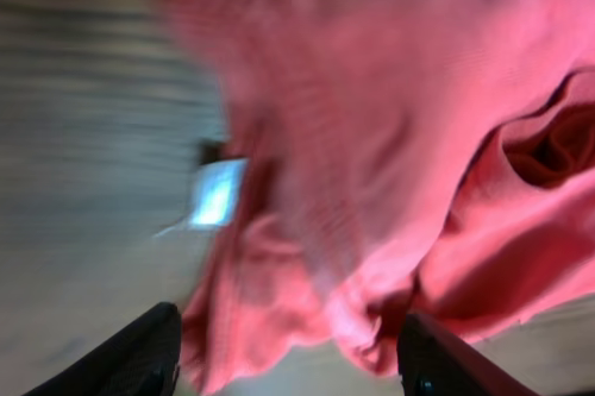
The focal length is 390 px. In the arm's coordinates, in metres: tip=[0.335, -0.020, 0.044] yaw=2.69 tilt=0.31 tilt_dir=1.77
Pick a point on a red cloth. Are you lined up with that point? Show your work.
Red cloth: pixel (449, 100)
Spot straight below the gripper: (267, 210)
Gap right in the picture ≈ 0.037 m
Gap up in the picture ≈ 0.049 m
Picture right, in the arm's axes = (cos(yaw), sin(yaw)) = (cos(2.69), sin(2.69)) = (-0.900, 0.436)
Picture up, in the arm's axes = (-sin(yaw), cos(yaw)) = (-0.436, -0.900)
Move = gap right × picture right + gap up × picture up = 0.037 × (-0.900, 0.436) + 0.049 × (-0.436, -0.900) = (-0.055, -0.028) m
Target = tip + move = (0.335, -0.020) + (-0.055, -0.028) = (0.280, -0.048) m
Length of the move = √((-0.055)² + (-0.028)²) = 0.062 m
Lined up (within 0.02 m)? 0.062 ≥ 0.02, so no
